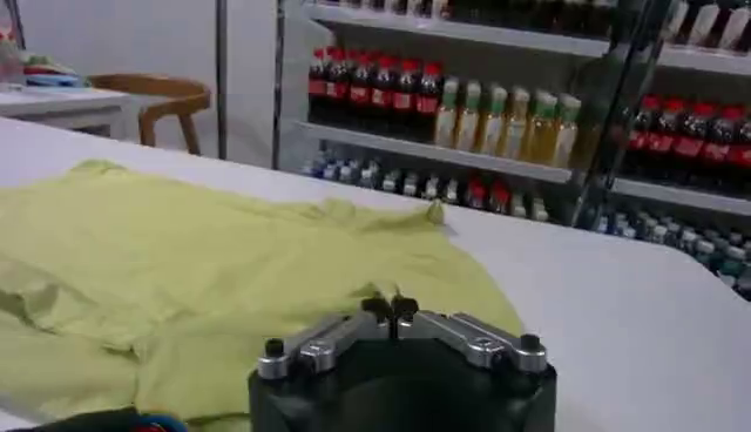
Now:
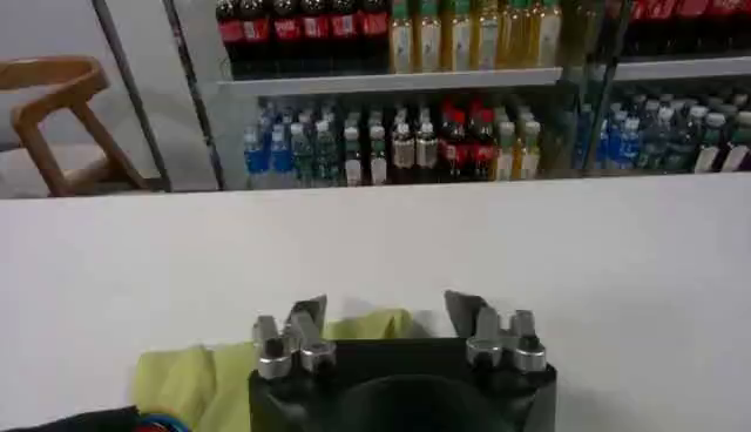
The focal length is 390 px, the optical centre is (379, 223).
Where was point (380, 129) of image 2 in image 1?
[413, 187]
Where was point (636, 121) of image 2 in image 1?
[633, 231]
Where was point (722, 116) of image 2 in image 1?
[711, 245]
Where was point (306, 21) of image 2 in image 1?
[375, 92]
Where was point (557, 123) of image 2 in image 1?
[565, 219]
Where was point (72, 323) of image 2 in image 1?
[197, 208]
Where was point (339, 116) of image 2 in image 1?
[382, 170]
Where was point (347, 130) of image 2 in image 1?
[386, 182]
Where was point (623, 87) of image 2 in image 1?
[628, 202]
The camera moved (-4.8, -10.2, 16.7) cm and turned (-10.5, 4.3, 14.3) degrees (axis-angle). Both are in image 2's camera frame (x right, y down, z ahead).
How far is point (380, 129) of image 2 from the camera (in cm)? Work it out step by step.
In image 1: (413, 187)
Lens distortion: small
With the camera's turn undone = (413, 187) rotated by (10.5, -4.3, -14.3) degrees = (365, 110)
Parallax in y = 110 − 129 = -19 px
Pixels from centre = 110 − 223 = -113 px
Depth = (focal length × move down − pixels from centre × move ahead) / parallax = (390 × (-10.2) − (-113) × 16.7) / (-19) = (-3978 − (-1887.1)) / (-19) = -2090.9 / (-19) = 110.0 cm
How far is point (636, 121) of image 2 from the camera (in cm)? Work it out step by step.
In image 1: (633, 231)
Lens distortion: small
With the camera's turn undone = (633, 231) rotated by (10.5, -4.3, -14.3) degrees = (585, 102)
Parallax in x = 585 − 636 = -51 px
Pixels from centre = 585 − 379 = 206 px
Depth = (focal length × move right − pixels from centre × move ahead) / parallax = (390 × (-4.8) − 206 × 16.7) / (-51) = (-1872 − 3440.2) / (-51) = -5312.2 / (-51) = 104.2 cm
